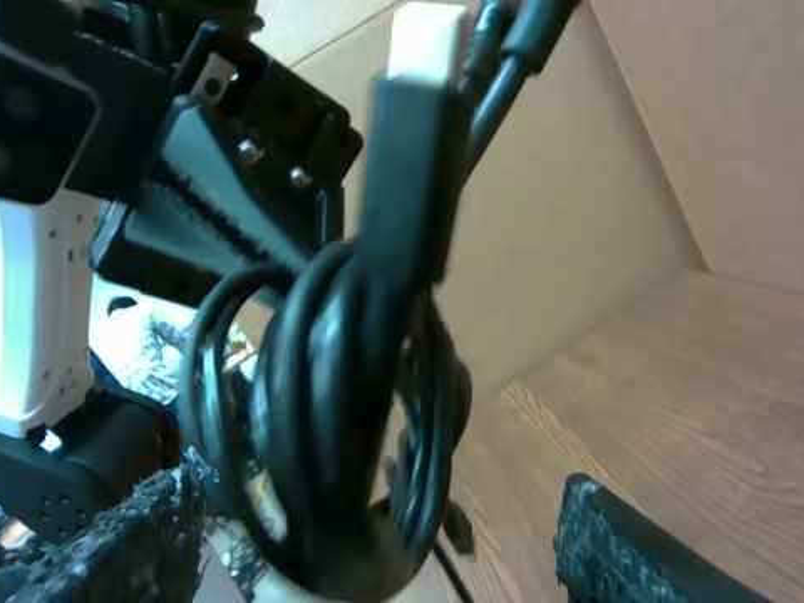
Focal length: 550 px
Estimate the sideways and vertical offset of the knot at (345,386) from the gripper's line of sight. left by 7 mm, up by 23 mm
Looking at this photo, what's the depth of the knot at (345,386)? around 85 mm
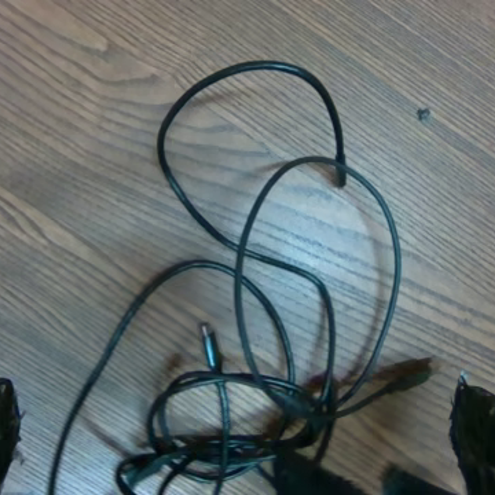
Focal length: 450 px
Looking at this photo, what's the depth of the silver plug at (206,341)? around 310 mm
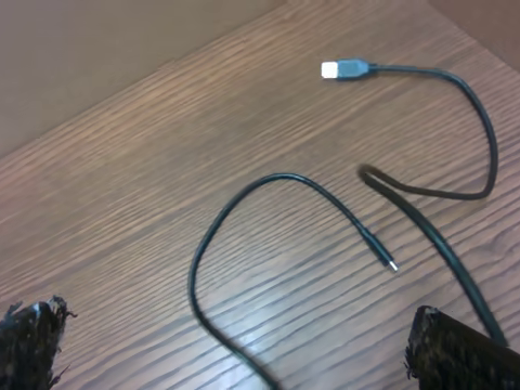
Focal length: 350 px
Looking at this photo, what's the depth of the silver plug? around 322 mm
